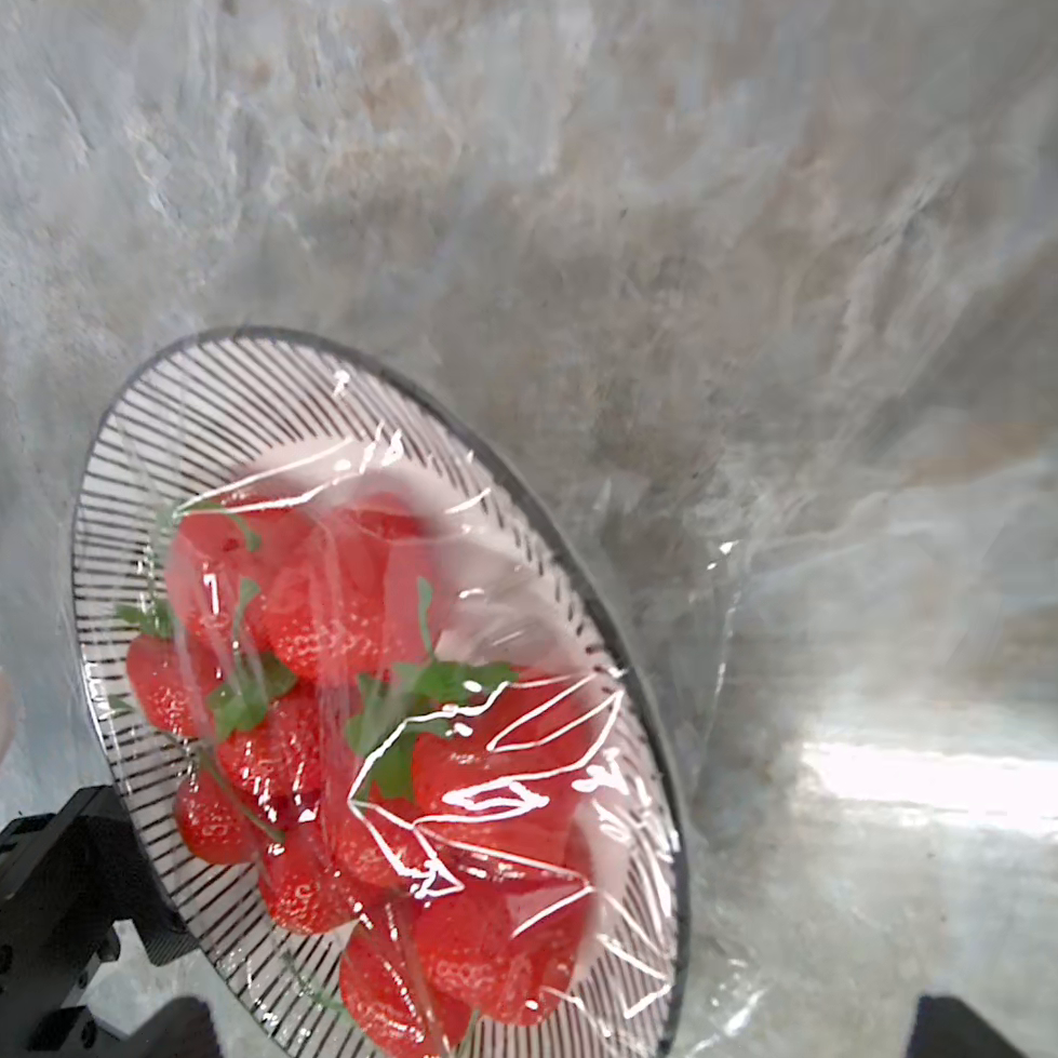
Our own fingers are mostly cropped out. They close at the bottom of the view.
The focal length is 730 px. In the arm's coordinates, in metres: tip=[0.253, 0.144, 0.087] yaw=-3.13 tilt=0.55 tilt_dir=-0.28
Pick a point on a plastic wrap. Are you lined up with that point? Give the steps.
Plastic wrap: pixel (374, 722)
Where the gripper would land: (766, 766)
Offset right in the image: about -0.080 m
Offset up in the image: about 0.005 m
Image right, in the arm's axes = (cos(yaw), sin(yaw)) = (cos(-3.13), sin(-3.13)) = (-1.000, -0.012)
Image up, in the arm's axes = (-sin(yaw), cos(yaw)) = (0.012, -1.000)
Move = offset right * image right + offset up * image up = -0.080 * (-1.000, -0.012) + 0.005 * (0.012, -1.000) = (0.080, -0.004) m
New position = tip + move = (0.253, 0.144) + (0.080, -0.004) = (0.333, 0.140) m
Distance to move = sqrt(0.080^2 + (-0.004)^2) = 0.080 m
Lined up (within 0.02 m)? 0.080 >= 0.02, so no
